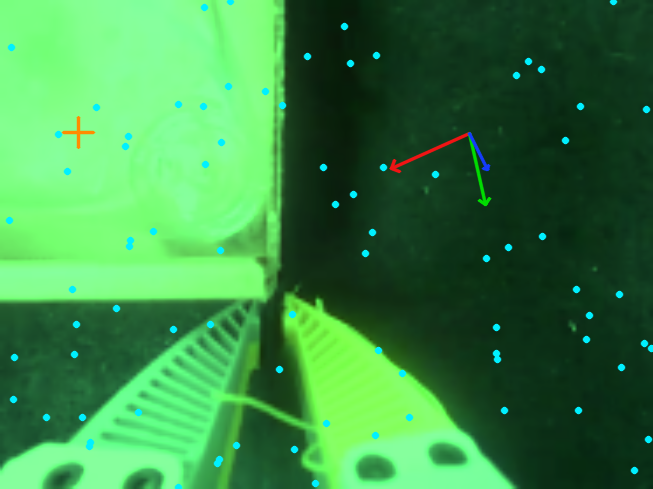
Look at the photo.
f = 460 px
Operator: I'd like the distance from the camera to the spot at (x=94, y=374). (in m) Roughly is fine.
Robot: Around 0.14 m.
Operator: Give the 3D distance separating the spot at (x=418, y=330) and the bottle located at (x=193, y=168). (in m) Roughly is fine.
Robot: Around 0.08 m.
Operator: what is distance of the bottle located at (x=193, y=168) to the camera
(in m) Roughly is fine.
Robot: Around 0.14 m.
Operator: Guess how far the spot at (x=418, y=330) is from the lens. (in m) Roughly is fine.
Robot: Around 0.14 m.
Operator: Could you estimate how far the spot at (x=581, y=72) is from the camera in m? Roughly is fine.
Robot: Around 0.14 m.
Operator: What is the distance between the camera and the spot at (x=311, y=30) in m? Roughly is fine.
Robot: Around 0.15 m.
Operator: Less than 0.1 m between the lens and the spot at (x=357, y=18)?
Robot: No.
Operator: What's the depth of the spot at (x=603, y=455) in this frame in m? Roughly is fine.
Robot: Around 0.14 m.
